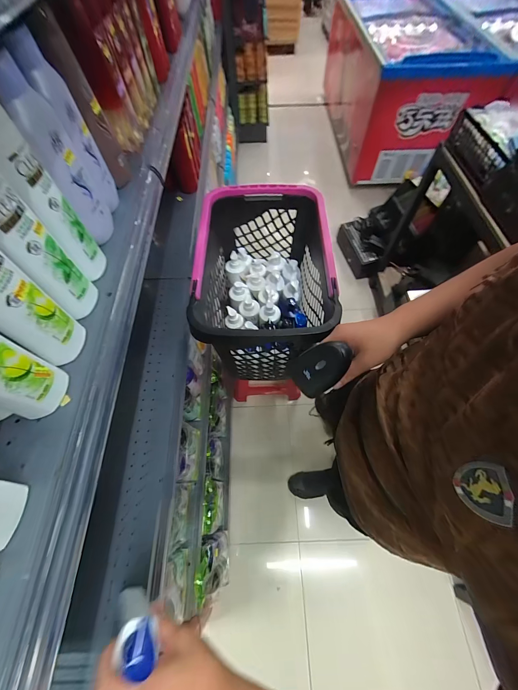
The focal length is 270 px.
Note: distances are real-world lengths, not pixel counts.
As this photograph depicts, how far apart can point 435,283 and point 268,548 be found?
63.76 inches

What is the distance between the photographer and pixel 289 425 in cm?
142.2

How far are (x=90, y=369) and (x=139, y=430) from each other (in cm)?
30.1

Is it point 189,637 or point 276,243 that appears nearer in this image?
point 189,637

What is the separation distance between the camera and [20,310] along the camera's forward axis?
0.897 feet

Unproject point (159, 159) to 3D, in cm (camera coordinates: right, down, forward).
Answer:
(-30.2, -56.2, 82.5)

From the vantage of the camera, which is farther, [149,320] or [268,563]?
[268,563]

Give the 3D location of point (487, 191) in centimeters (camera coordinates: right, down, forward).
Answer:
(68.9, -46.2, 82.1)

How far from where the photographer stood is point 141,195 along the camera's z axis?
21.69 inches

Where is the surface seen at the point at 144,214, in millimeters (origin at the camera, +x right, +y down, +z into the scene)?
(-241, -276, 574)

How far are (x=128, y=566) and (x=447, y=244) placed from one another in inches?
80.67

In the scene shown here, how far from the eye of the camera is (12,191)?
270mm

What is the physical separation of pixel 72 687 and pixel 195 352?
0.752 m

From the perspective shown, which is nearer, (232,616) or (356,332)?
(356,332)

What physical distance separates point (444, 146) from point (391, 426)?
1.262m

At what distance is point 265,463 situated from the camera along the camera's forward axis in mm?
1334

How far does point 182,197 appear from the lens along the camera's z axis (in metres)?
1.022

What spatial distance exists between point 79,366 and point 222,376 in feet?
3.370

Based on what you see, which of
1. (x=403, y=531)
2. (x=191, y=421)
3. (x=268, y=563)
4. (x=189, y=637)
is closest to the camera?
(x=189, y=637)

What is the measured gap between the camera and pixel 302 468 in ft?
4.261

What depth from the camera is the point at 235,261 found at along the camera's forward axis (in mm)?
999

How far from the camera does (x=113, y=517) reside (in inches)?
21.85

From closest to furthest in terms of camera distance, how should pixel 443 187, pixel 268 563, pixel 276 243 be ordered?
pixel 276 243 < pixel 268 563 < pixel 443 187
